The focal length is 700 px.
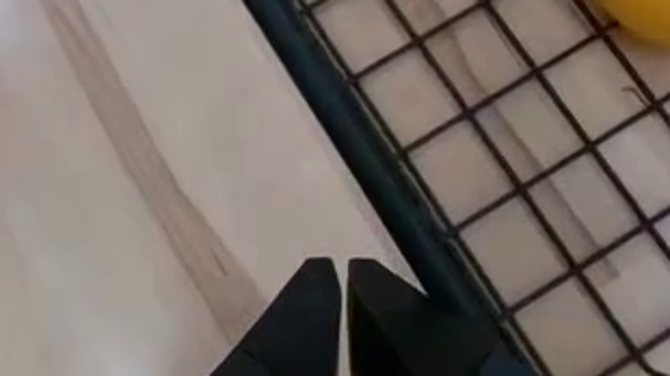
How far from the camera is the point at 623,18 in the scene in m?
0.207

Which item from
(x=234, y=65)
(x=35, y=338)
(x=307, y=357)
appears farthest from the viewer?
(x=234, y=65)

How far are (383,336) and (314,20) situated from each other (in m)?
0.163

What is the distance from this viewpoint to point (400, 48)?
22.7cm

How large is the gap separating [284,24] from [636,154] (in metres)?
0.161

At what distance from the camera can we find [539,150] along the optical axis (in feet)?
0.727

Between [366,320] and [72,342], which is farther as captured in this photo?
[72,342]

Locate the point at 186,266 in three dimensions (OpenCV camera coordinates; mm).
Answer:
(-46, 24, 212)

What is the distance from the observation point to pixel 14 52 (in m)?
0.225

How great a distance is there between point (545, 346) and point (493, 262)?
2.8 cm

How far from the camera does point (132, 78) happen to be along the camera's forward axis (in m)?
0.225

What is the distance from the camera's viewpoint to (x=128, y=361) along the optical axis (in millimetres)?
206

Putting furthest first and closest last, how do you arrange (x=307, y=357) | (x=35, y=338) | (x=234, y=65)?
(x=234, y=65)
(x=35, y=338)
(x=307, y=357)

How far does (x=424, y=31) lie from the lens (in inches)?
9.04

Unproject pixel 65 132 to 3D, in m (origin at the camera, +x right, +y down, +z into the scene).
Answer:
(-0.087, -0.018, 0.220)

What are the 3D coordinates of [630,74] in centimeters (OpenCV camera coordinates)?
(9.3, -3.6, 22.7)

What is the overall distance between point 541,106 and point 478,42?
2.9 cm

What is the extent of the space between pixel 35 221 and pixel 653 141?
194 millimetres

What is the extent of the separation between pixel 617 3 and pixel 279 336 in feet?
0.547

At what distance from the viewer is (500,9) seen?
0.759 ft

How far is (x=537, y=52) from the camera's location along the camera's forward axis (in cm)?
22.8

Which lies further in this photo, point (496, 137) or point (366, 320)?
point (496, 137)

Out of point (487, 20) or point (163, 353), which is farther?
point (487, 20)
